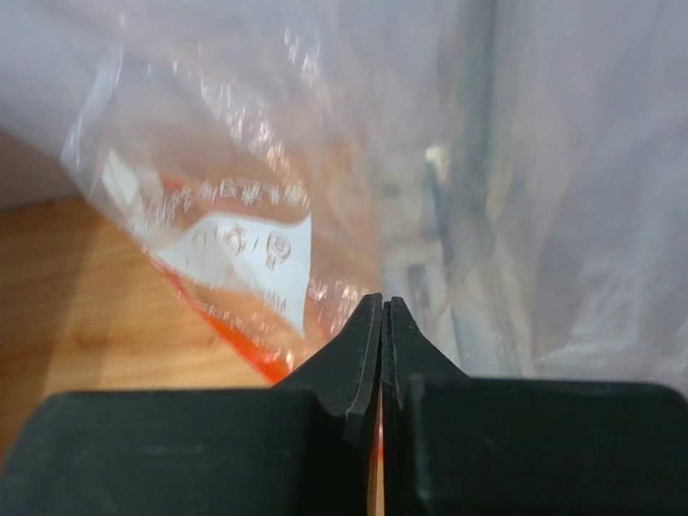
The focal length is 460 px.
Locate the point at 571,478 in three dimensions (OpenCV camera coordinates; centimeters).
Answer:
(1.5, 1.5, 2.9)

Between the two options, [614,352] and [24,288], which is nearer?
[614,352]

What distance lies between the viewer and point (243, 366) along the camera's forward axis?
21.6 centimetres

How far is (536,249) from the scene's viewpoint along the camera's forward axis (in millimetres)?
212

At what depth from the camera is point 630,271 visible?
200 mm

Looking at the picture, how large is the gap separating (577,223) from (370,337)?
0.496 feet

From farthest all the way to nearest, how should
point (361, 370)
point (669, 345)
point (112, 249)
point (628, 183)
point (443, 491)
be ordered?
point (112, 249)
point (628, 183)
point (669, 345)
point (361, 370)
point (443, 491)

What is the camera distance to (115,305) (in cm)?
24.5

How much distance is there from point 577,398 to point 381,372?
0.06 m

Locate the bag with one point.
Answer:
(251, 129)

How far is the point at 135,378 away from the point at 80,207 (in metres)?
0.11

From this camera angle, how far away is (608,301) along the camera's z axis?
7.82 inches

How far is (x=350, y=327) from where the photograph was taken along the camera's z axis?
116 mm

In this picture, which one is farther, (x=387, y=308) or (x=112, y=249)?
(x=112, y=249)

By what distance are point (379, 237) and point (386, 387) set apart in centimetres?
15.1

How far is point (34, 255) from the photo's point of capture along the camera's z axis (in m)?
0.27

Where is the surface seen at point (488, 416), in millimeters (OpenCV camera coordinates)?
(10, 11, 32)

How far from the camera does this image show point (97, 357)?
235 millimetres
